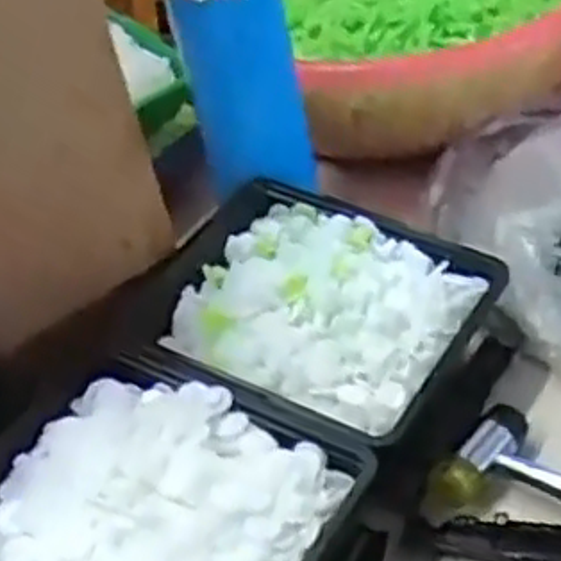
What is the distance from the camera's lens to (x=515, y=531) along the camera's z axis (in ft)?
1.580

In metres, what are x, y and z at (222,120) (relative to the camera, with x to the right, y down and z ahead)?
(-0.035, -0.096, 0.645)

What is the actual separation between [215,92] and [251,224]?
8.8 centimetres

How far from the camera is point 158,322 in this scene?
22.22 inches

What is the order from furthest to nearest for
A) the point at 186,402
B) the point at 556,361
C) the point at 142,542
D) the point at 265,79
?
the point at 265,79 → the point at 556,361 → the point at 186,402 → the point at 142,542

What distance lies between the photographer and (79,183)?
20.85 inches

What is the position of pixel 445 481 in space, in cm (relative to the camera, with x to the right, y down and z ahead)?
(7.8, 9.5, 50.0)

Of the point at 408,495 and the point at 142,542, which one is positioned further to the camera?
the point at 408,495

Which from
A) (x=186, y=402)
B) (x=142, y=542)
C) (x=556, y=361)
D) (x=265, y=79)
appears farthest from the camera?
(x=265, y=79)

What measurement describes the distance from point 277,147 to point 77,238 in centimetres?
16.5

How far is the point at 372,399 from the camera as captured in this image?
0.505 m

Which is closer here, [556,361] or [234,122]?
[556,361]

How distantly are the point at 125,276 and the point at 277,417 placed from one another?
0.412 ft

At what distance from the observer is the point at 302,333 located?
1.785 feet

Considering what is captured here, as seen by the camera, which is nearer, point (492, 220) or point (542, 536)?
point (542, 536)

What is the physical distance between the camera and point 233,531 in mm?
444

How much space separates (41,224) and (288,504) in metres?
0.189

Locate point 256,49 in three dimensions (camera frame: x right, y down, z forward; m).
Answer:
(-0.014, -0.132, 0.613)

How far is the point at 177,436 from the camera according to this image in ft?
1.547

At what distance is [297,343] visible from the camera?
0.541 metres

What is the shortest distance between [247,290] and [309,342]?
0.150 feet

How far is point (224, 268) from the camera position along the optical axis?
58.8 cm

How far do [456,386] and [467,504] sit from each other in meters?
0.077
